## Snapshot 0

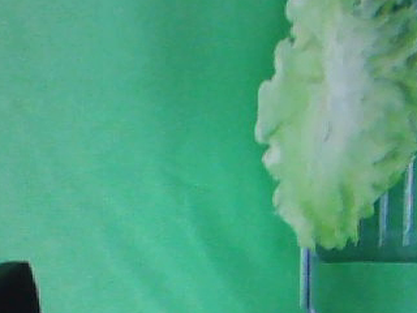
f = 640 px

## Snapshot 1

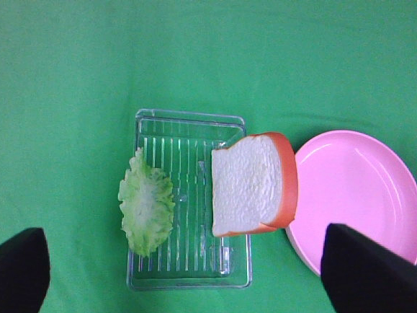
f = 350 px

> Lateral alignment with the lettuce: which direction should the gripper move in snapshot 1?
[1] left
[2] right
1
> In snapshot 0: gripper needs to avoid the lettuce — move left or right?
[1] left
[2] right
1
